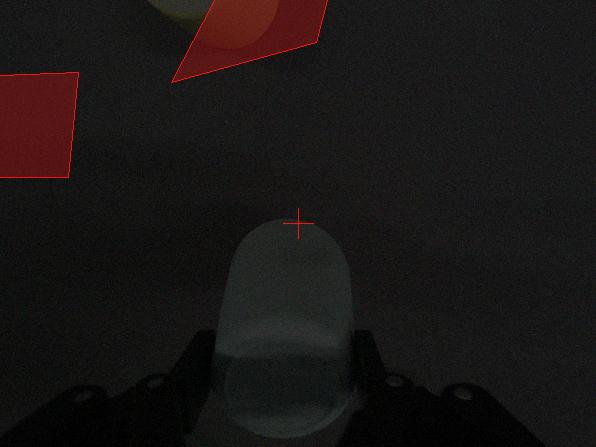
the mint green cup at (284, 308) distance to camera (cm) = 13.3
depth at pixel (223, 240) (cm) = 32.1
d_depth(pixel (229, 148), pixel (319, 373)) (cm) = 16.2
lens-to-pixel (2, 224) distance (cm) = 30.8
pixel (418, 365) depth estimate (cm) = 38.3
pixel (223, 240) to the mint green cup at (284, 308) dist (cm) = 19.9
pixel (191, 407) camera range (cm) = 12.4
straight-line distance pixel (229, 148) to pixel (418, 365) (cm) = 29.4
